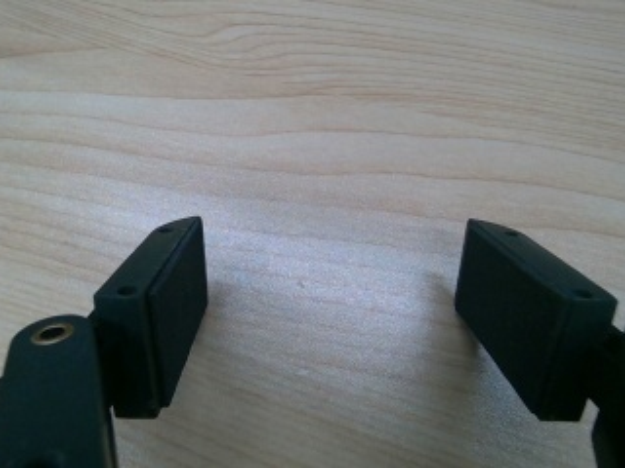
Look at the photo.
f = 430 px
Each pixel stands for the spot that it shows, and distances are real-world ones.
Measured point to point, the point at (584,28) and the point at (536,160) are eight centimetres apart.
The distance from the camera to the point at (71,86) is fourteen centimetres.
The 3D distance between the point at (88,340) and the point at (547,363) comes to seven centimetres.
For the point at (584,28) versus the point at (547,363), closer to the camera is the point at (547,363).
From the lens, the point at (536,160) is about thirteen centimetres away.
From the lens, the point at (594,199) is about thirteen centimetres away.
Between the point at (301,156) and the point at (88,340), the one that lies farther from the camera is the point at (301,156).
